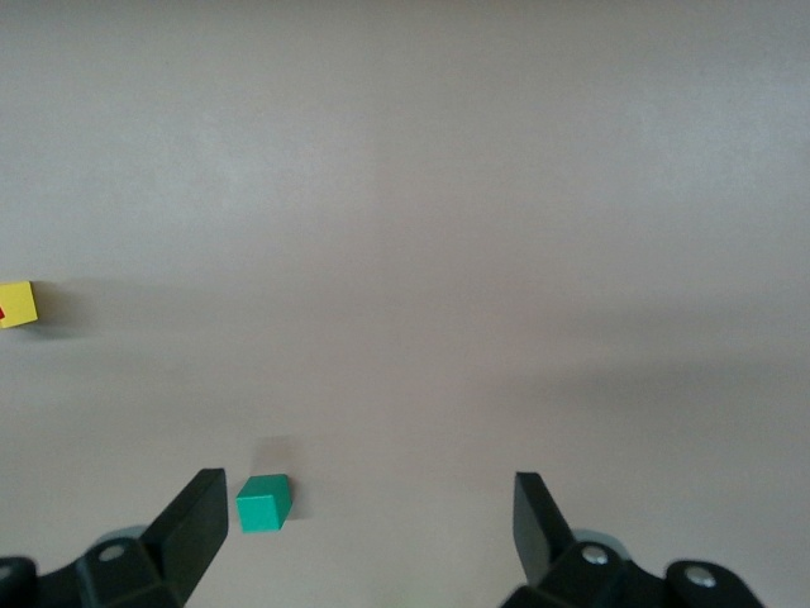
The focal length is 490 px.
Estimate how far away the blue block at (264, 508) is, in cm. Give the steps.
Physical size ≈ 6.4 cm
Edges: (261, 477), (267, 531)
Size in the image = √((267 - 261)² + (531 - 477)²) = 54 px
Distance from the camera = focal length · physical size / size in the image = 490 · 6.4 / 54 = 58.1 cm
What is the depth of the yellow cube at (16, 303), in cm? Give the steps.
Physical size ≈ 5.0 cm
Edges: (14, 282), (19, 324)
Size in the image = √((19 - 14)² + (324 - 282)²) = 42 px
Distance from the camera = focal length · physical size / size in the image = 490 · 5.0 / 42 = 58.3 cm
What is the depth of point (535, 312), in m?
0.573
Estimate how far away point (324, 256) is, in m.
0.574
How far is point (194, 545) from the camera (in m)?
0.128
